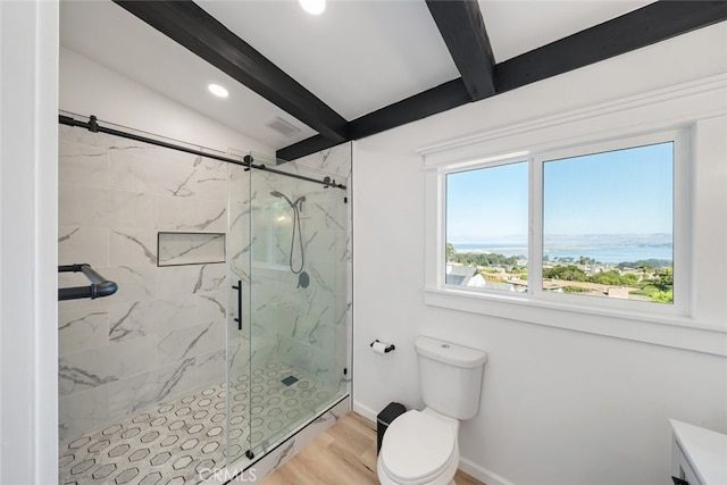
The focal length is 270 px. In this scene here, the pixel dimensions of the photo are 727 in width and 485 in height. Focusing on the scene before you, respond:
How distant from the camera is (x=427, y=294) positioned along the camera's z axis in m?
1.75

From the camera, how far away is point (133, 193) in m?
2.00

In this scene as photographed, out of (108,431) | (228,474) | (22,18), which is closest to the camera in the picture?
(22,18)

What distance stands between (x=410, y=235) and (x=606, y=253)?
40.7 inches

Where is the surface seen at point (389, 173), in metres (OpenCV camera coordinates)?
(0.19, -0.51, 1.96)

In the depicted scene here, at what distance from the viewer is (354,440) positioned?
6.07ft

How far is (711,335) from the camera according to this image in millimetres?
1032

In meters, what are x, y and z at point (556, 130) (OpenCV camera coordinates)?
(0.97, -0.57, 1.34)

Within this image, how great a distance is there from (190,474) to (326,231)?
1742mm

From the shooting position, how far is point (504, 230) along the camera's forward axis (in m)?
1.60

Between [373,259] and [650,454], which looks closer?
[650,454]

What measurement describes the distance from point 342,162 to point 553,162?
58.6 inches

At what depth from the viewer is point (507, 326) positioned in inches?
58.0

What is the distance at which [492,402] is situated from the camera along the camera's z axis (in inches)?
59.9

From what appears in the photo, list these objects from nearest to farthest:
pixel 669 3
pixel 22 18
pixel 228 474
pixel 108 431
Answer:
pixel 22 18 → pixel 669 3 → pixel 228 474 → pixel 108 431

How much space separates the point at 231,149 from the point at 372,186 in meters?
1.48

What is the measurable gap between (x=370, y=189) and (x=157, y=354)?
2.17 metres

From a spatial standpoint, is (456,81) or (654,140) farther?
(456,81)

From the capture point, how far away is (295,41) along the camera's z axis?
145 centimetres

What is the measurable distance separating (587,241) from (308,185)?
1788 mm

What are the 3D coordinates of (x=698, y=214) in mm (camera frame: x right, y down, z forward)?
(1332, -113, 1058)

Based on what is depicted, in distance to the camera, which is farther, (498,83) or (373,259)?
(373,259)

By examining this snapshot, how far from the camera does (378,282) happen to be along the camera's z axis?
6.66 feet
